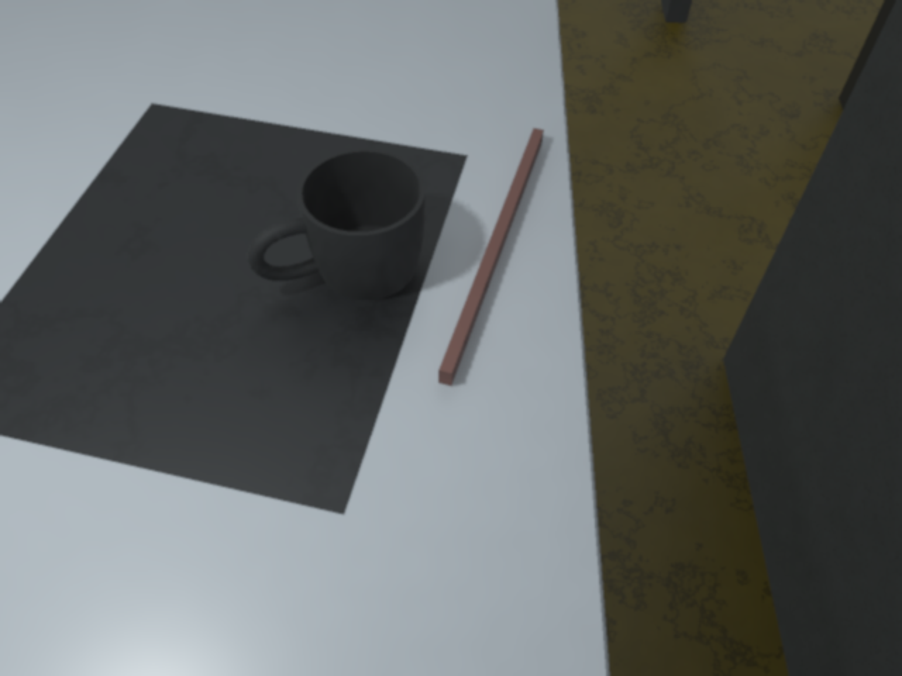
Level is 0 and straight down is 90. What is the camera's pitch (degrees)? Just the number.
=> 53
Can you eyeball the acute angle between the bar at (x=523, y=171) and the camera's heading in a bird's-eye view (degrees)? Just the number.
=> 16
